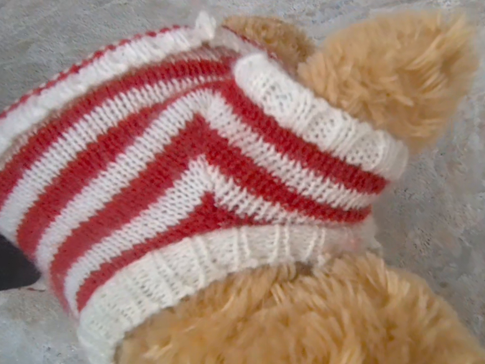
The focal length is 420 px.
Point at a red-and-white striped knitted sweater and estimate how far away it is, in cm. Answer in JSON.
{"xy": [171, 168], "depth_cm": 11.7}
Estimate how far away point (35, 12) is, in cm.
39.7
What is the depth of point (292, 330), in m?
0.098
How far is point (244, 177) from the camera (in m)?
0.114
